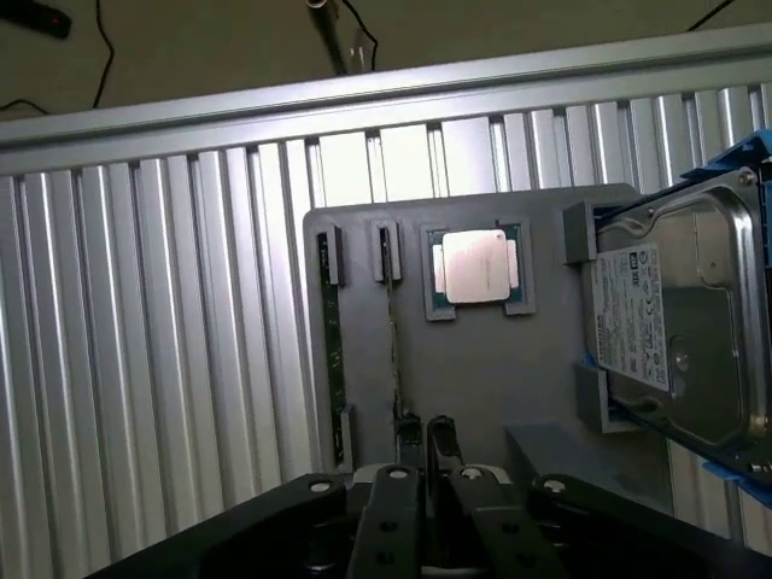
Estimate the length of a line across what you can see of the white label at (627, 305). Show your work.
Actual size: about 6.2 cm
Edge pixels: (623, 248), (633, 379)
Size in pixels = sqrt((633 - 623)^2 + (379 - 248)^2) = 131 px
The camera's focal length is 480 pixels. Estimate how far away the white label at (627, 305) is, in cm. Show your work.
Distance from the camera = focal length * actual size / size in pixels = 480 * 6.2 / 131 = 22.7 cm
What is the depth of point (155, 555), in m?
0.076
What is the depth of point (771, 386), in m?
0.142
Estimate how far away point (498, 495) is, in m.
0.096
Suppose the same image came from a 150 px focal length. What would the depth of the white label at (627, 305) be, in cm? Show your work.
Distance from the camera = focal length * actual size / size in pixels = 150 * 6.2 / 131 = 7.1 cm
